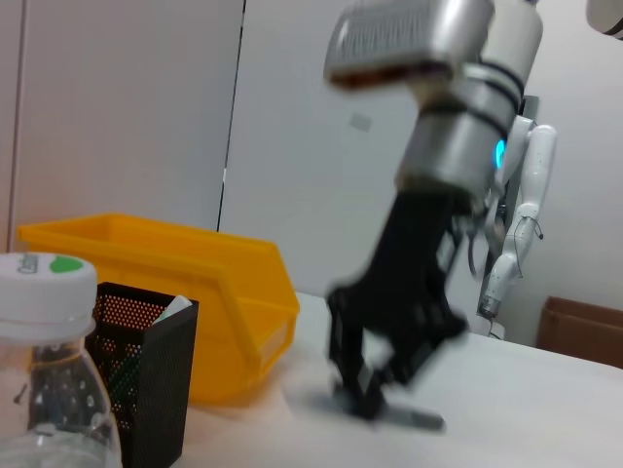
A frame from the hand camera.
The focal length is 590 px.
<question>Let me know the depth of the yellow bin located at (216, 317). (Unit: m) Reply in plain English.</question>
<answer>The yellow bin located at (216, 317) has a depth from the camera of 0.453 m.</answer>
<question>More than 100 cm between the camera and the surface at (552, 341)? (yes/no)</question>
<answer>yes</answer>
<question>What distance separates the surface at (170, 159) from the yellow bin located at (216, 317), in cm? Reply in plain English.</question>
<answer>Going straight from the surface at (170, 159) to the yellow bin located at (216, 317) covers 35.6 cm.</answer>
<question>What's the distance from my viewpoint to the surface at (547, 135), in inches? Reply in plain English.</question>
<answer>The distance between the lens and the surface at (547, 135) is 85.5 in.</answer>
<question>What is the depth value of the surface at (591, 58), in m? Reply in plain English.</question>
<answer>Looking through the camera, the surface at (591, 58) is about 2.480 m away.</answer>
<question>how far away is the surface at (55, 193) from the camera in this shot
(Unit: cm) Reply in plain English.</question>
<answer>The surface at (55, 193) has a depth from the camera of 57.7 cm.</answer>
